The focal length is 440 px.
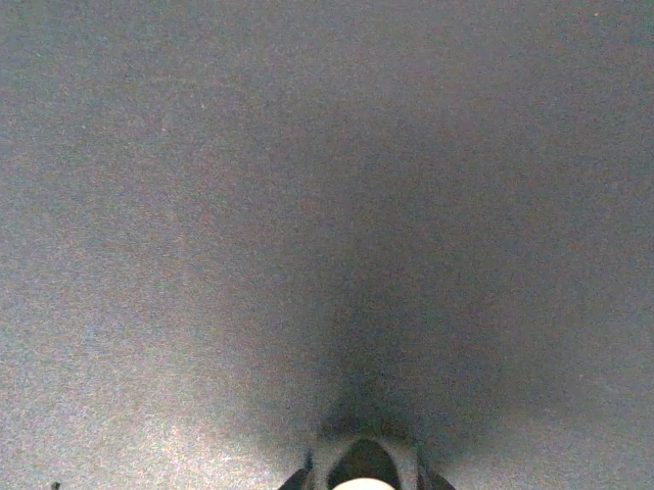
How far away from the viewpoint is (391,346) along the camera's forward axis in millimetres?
107

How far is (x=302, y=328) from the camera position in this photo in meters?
0.108

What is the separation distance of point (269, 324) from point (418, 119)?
0.061 metres

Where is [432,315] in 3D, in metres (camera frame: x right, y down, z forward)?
(0.026, 0.017, 0.106)

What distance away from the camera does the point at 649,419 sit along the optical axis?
10.4cm

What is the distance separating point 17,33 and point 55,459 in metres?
0.104

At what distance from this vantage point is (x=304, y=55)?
0.344ft

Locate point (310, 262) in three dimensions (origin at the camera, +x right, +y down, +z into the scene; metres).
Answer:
(-0.004, 0.004, 0.107)

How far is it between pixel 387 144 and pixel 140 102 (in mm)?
60

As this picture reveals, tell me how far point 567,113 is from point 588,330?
0.053 meters

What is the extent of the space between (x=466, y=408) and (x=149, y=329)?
80 millimetres

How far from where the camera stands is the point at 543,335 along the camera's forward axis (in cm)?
10.5

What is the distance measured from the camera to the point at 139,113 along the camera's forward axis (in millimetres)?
108

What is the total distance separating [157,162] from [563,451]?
0.122 metres

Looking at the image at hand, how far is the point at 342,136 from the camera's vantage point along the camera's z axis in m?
0.105

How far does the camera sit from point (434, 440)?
0.108 metres

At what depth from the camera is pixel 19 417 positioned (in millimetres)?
113

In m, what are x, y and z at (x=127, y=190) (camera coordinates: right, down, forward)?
(-0.048, -0.013, 0.109)
